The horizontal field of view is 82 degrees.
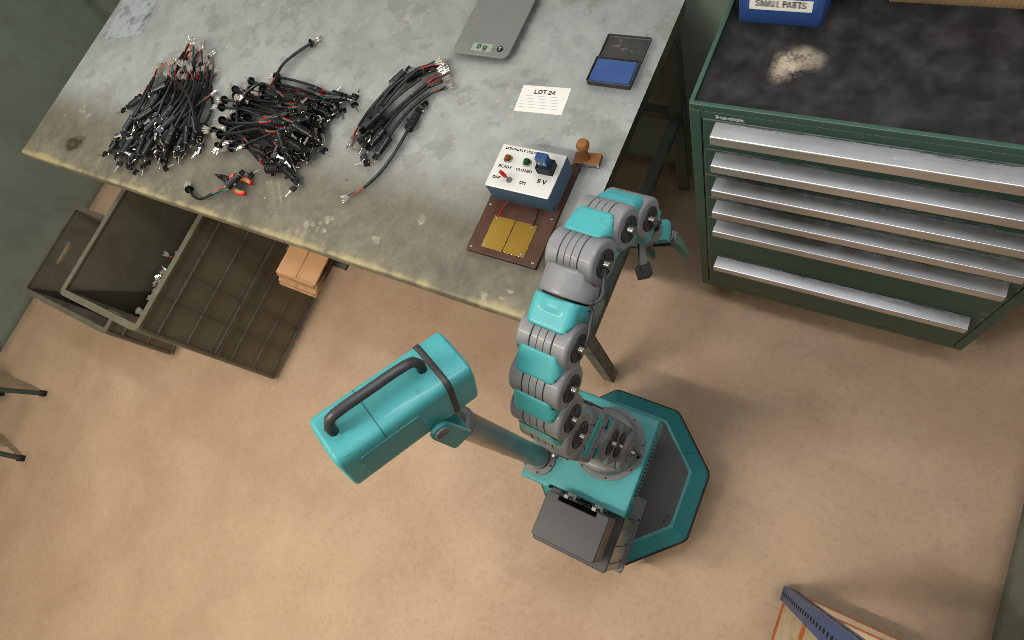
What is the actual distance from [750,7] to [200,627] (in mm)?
2517

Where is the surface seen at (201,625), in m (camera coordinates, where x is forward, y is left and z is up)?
(2.116, 1.122, -1.104)

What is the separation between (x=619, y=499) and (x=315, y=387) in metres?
1.375

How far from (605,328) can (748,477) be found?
0.638m

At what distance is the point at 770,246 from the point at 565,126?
55.2 cm

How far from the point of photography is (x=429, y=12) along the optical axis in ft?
5.411

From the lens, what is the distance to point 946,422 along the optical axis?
1.596m

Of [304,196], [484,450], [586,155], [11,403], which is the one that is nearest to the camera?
[586,155]

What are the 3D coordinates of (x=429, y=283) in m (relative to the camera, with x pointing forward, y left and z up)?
(1.345, 0.189, 0.084)

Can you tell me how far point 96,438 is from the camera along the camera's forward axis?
2.586 metres

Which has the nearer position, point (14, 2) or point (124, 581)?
point (124, 581)

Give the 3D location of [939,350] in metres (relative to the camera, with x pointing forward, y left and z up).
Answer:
(1.658, -1.210, -0.086)

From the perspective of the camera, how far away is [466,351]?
84.26 inches

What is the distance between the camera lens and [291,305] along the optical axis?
2.337 m

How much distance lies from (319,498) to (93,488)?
1143 mm

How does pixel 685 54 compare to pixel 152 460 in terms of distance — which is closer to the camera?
pixel 685 54

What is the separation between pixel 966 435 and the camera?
1.572 meters

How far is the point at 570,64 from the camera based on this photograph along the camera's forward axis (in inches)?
56.10

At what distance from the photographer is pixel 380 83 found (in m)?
1.617

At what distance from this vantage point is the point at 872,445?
163.4cm

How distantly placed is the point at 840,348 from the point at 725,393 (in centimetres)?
35.5

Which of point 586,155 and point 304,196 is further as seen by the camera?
point 304,196

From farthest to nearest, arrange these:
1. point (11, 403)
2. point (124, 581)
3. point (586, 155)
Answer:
point (11, 403)
point (124, 581)
point (586, 155)
